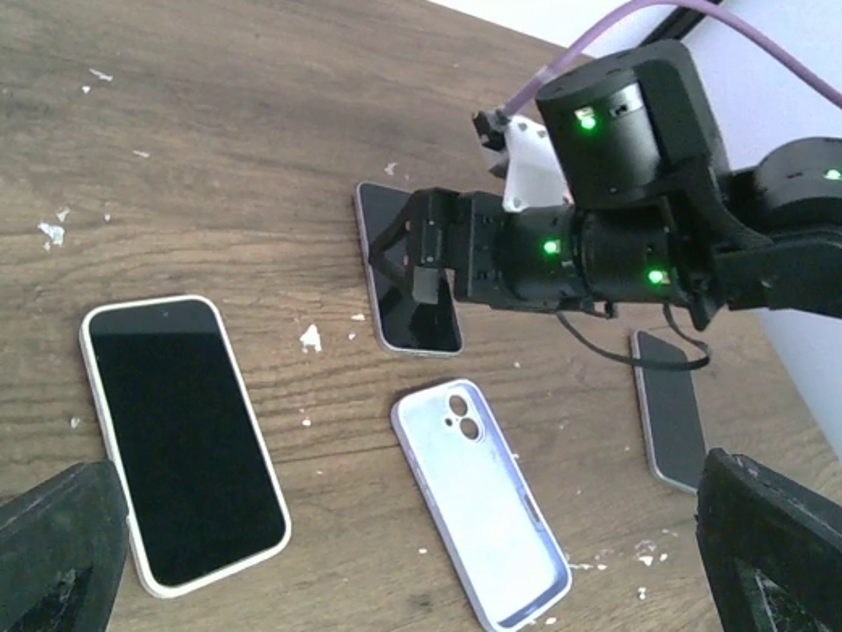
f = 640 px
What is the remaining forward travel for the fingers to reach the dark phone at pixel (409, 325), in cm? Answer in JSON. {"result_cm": 32.6}
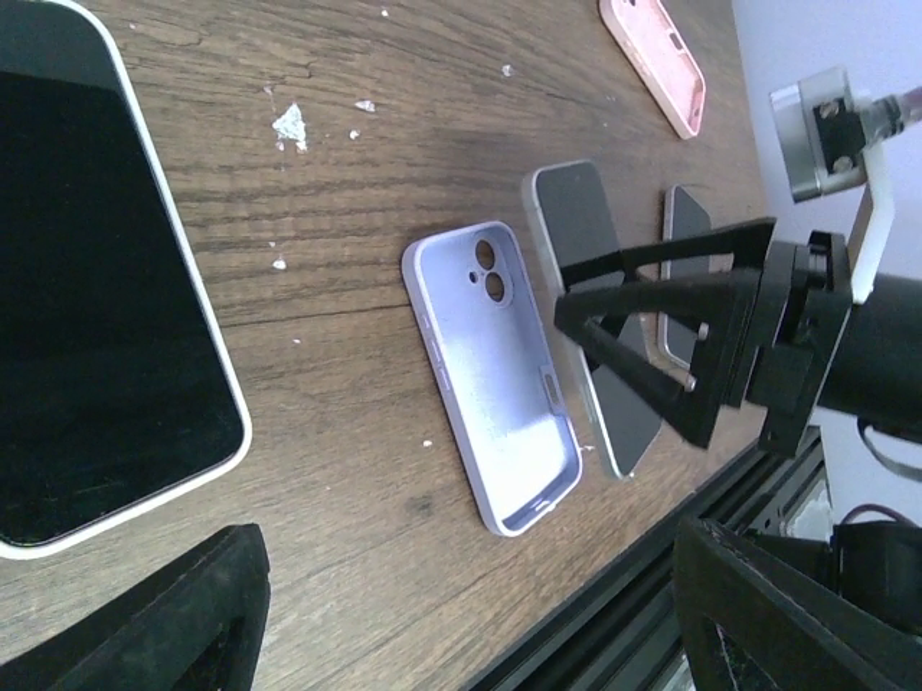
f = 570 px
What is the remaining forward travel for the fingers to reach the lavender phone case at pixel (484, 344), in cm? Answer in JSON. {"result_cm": 19.2}
